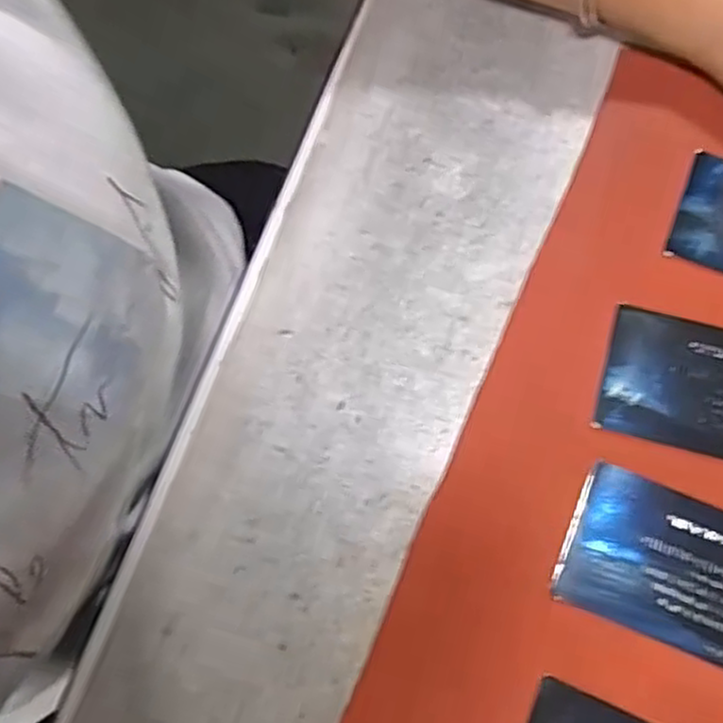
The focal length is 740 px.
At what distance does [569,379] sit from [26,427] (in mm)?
186

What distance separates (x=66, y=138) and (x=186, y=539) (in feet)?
0.534

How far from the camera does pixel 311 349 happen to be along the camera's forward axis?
32.0 cm

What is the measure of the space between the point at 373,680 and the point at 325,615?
30 millimetres

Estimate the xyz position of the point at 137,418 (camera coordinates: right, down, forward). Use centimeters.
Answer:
(-7.4, 1.8, 27.8)

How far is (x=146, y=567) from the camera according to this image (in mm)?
314

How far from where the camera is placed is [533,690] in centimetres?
26.7

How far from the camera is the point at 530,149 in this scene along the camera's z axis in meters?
0.322

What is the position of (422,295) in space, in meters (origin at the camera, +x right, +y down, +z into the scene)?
(0.029, -0.029, 0.317)

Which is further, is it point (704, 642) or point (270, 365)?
point (270, 365)

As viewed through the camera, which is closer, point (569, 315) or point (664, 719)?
point (664, 719)

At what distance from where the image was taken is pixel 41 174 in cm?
20.9

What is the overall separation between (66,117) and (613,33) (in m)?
0.244

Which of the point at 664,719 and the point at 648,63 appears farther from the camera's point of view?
the point at 648,63

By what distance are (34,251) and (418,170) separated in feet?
0.560

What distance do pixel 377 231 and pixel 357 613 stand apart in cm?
15.5

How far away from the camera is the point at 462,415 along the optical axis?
0.302m

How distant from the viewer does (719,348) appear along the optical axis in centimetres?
28.1

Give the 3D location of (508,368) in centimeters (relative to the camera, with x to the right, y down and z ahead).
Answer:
(6.3, 0.2, 30.1)

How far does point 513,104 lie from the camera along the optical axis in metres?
0.330

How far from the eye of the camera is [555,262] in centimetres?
30.8
